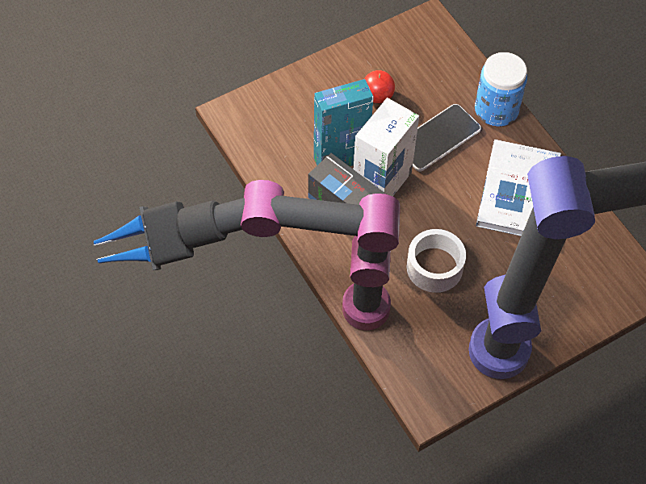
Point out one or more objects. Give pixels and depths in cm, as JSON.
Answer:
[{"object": "box", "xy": [341, 119], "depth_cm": 209.3}]

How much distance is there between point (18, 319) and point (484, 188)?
1160 millimetres

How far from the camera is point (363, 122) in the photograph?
6.964ft

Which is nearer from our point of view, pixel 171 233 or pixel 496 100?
pixel 171 233

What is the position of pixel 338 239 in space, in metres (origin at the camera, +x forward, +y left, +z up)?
(2.153, -0.027, 0.005)

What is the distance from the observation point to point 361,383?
272.2 centimetres

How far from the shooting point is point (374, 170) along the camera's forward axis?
6.884ft

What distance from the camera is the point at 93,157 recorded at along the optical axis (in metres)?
3.01

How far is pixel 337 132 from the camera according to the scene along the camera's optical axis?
2.12 meters

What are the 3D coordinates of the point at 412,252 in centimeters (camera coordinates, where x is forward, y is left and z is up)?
(208.6, -14.8, -1.8)

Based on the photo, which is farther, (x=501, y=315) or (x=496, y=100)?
(x=496, y=100)

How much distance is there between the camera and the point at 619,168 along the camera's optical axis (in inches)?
65.80

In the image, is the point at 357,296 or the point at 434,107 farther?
the point at 434,107

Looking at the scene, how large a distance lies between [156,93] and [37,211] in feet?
1.41

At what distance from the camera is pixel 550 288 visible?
6.925 ft

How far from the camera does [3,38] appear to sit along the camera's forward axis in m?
3.18

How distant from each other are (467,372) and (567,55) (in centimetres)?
139.1

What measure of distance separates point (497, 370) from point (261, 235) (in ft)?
1.44
